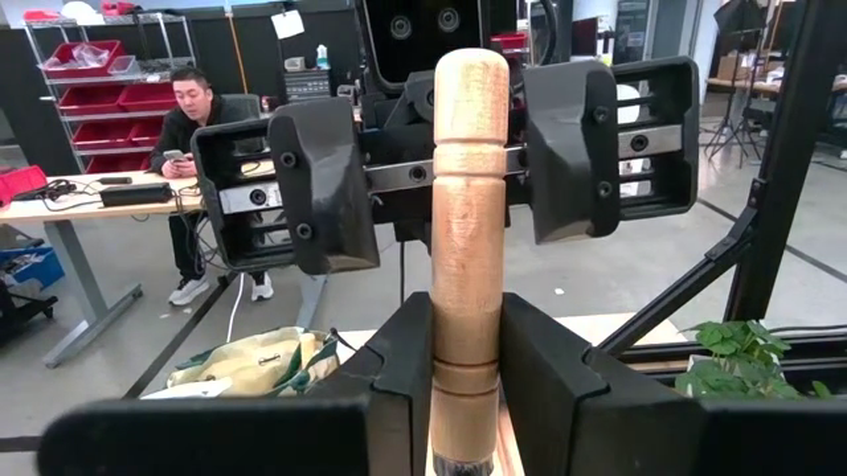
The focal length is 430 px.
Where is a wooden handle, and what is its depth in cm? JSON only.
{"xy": [471, 72], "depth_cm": 8.8}
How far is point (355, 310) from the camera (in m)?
2.44
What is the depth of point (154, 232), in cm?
372.0
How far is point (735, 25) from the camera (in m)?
4.53
